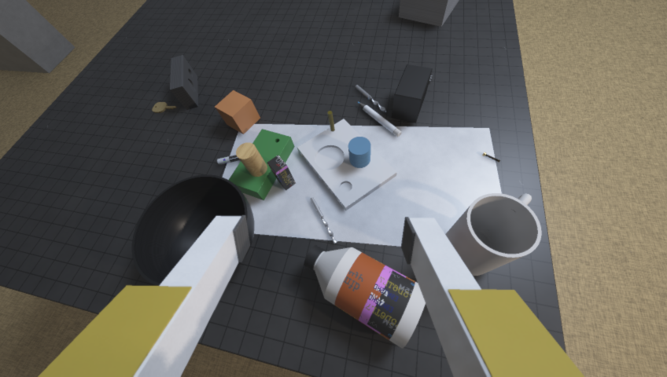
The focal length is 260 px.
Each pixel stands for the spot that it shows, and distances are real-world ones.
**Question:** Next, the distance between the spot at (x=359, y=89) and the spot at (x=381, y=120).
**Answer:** about 91 mm

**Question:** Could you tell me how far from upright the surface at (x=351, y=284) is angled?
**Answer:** about 76°

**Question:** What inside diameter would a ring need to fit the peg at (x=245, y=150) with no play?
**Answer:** about 28 mm

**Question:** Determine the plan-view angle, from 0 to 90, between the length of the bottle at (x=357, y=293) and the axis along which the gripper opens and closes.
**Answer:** about 30°

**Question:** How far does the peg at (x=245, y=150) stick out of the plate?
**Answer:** about 49 mm

